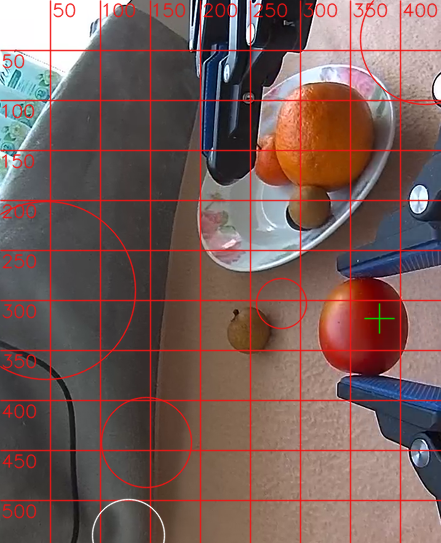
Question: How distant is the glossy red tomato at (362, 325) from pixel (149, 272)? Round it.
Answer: 25 centimeters

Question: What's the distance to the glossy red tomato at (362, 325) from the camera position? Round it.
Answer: 11 centimeters

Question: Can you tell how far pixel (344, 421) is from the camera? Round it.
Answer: 18 centimeters

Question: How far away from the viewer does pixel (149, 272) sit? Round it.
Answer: 33 centimeters

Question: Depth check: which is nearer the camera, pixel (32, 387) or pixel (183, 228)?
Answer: Pixel (32, 387)

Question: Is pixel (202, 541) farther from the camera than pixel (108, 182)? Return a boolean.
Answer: False

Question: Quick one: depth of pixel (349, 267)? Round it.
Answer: 11 centimeters

